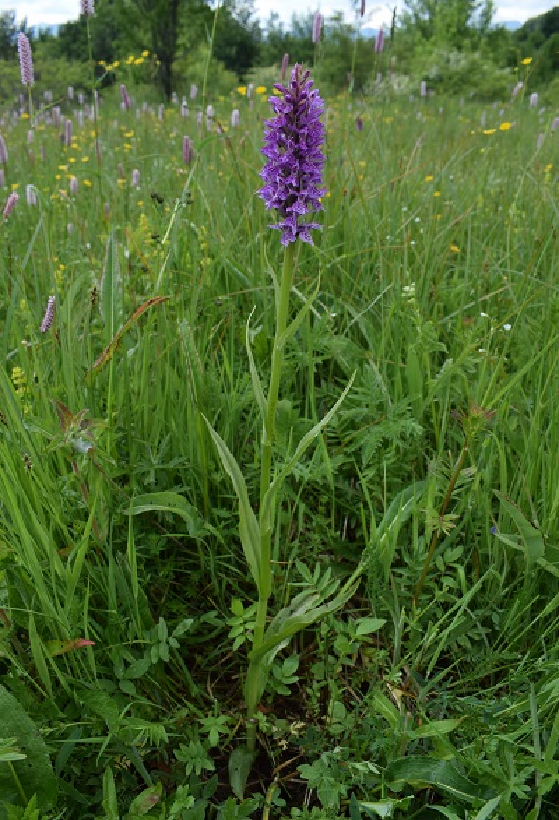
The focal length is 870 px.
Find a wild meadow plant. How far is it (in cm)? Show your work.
Position in the image: (255, 534)
Opposite edges: (238, 791), (299, 70)
Size in the image = √((299 − 238)² + (791 − 70)²) = 724 px
Physical size ≈ 42.8 cm
Distance = focal length × physical size / size in the image = 870 × 42.8 / 724 = 51.4 cm
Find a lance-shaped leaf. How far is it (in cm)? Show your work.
Position in the image: (243, 507)
Opposite edges: (204, 416), (259, 594)
Size in the image = √((259 − 204)² + (594 − 416)²) = 186 px
Physical size ≈ 11.4 cm
Distance = focal length × physical size / size in the image = 870 × 11.4 / 186 = 53.3 cm
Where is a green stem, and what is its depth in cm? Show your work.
Position in the image: (263, 482)
Opposite edges: (250, 750), (292, 243)
Size in the image = √((292 − 250)² + (750 − 243)²) = 509 px
Physical size ≈ 30.9 cm
Distance = focal length × physical size / size in the image = 870 × 30.9 / 509 = 52.8 cm
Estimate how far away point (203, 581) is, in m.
0.630
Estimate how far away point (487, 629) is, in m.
0.577
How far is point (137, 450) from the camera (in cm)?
64.7
